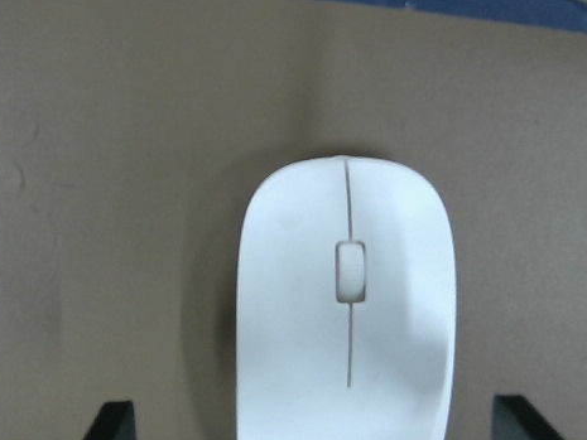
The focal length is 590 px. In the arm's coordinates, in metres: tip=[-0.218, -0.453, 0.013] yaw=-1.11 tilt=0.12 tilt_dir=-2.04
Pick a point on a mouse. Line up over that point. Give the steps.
Mouse: at (346, 304)
Going straight down, the gripper lands at: (310, 413)
Gap right in the picture ≈ 0.009 m
Gap up in the picture ≈ 0.032 m
Picture right, in the arm's axes = (cos(yaw), sin(yaw)) = (cos(-1.11), sin(-1.11)) = (0.445, -0.896)
Picture up, in the arm's axes = (-sin(yaw), cos(yaw)) = (0.896, 0.445)
Move = gap right × picture right + gap up × picture up = 0.009 × (0.445, -0.896) + 0.032 × (0.896, 0.445) = (0.033, 0.006) m
Goal = tip + move = (-0.218, -0.453) + (0.033, 0.006) = (-0.185, -0.447) m
Distance to move = √(0.033² + 0.006²) = 0.034 m
Lined up before the move (within 0.02 m)? 0.034 ≥ 0.02, so no
